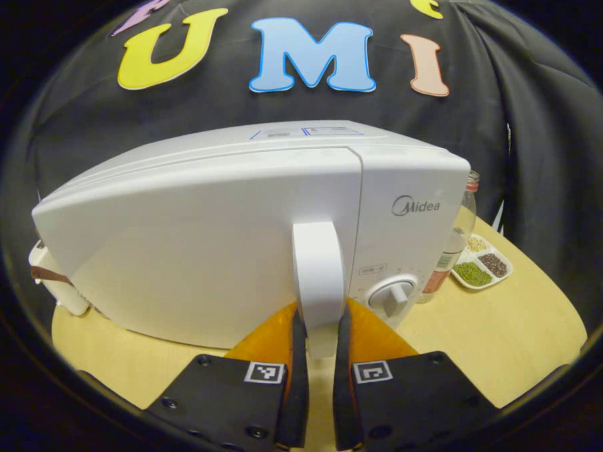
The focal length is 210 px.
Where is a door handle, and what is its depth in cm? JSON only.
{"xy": [318, 272], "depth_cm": 8.9}
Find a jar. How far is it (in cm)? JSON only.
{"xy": [456, 236], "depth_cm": 21.0}
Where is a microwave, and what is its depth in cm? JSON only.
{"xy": [267, 238], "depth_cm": 10.5}
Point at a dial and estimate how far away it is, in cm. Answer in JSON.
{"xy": [392, 296], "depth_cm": 14.0}
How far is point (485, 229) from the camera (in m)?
0.449
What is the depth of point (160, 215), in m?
0.089
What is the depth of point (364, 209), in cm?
10.4
